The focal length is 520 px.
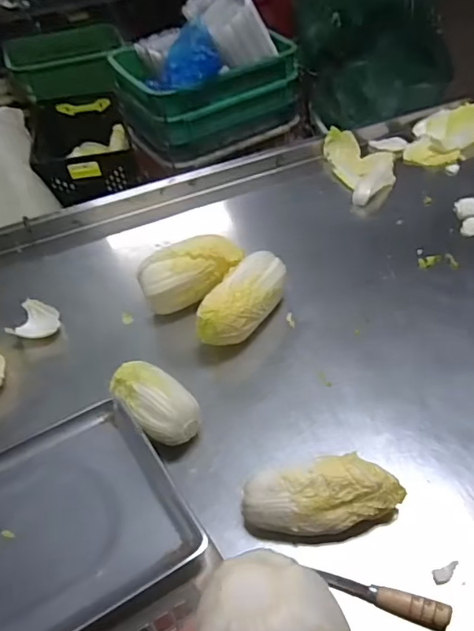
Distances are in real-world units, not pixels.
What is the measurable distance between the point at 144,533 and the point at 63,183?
1923mm

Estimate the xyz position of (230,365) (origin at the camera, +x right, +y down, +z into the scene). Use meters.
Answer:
(-0.008, 0.082, 0.824)

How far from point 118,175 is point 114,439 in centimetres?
177.1

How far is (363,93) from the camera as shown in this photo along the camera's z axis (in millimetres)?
2235

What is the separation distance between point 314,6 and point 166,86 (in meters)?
0.897

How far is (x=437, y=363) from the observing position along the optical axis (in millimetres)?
778

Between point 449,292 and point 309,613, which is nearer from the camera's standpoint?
point 309,613

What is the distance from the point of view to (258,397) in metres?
0.770

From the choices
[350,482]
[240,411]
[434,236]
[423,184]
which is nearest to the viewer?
[350,482]

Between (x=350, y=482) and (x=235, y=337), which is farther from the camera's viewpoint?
(x=235, y=337)

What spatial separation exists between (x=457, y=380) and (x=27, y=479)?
59.4 cm

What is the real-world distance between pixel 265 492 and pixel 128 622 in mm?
198

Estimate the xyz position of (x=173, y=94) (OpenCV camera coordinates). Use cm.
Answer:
(-18.2, -67.1, 184.4)

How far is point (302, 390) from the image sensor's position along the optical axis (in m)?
0.766

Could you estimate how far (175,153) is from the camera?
6.330 ft

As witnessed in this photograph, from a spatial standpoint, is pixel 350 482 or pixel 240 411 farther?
pixel 240 411

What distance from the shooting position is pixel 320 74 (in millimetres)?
2362

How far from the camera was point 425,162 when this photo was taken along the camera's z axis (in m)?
1.145

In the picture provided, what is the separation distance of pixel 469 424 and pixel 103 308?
0.617 metres

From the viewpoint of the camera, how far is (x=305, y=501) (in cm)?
57.5

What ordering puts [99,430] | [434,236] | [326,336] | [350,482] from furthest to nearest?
[434,236], [326,336], [99,430], [350,482]

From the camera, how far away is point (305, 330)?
84.7 centimetres

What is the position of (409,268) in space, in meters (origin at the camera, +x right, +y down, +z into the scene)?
(0.309, -0.080, 0.925)
